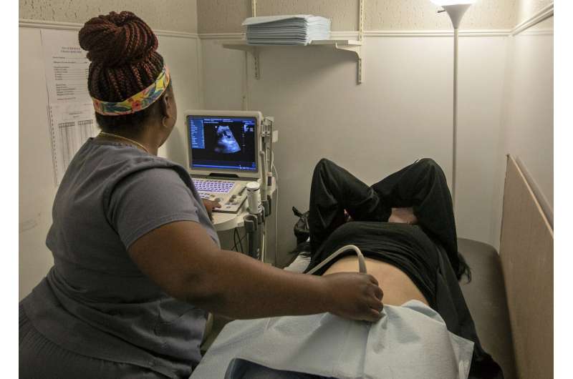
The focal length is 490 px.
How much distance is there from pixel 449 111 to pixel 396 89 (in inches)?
12.1

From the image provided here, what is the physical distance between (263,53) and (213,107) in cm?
47

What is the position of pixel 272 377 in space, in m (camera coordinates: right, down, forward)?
(-0.03, 0.39, 1.01)

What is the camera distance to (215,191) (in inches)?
92.3

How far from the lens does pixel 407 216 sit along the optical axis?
223 centimetres

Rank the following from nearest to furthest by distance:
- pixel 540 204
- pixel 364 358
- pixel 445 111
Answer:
pixel 364 358, pixel 540 204, pixel 445 111

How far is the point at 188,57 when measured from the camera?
2.90 metres

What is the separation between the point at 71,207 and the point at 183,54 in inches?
80.3

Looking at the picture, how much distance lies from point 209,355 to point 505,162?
79.3 inches

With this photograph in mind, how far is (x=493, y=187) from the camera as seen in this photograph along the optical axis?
2656 millimetres

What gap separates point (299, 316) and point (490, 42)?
6.53 feet

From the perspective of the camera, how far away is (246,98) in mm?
2986

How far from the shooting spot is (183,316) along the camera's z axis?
1122 mm

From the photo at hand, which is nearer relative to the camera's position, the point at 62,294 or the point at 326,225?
the point at 62,294

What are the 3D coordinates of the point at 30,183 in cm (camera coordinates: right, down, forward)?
(-94, -2, 181)

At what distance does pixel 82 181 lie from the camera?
100 centimetres

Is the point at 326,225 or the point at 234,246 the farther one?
the point at 234,246

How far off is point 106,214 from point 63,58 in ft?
4.19

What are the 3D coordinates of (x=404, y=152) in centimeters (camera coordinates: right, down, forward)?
(66, -21, 277)

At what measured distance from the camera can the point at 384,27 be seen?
8.66 feet

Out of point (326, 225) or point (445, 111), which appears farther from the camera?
point (445, 111)

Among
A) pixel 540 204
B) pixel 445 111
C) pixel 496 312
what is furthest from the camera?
pixel 445 111

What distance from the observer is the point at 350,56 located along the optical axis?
2.73 meters
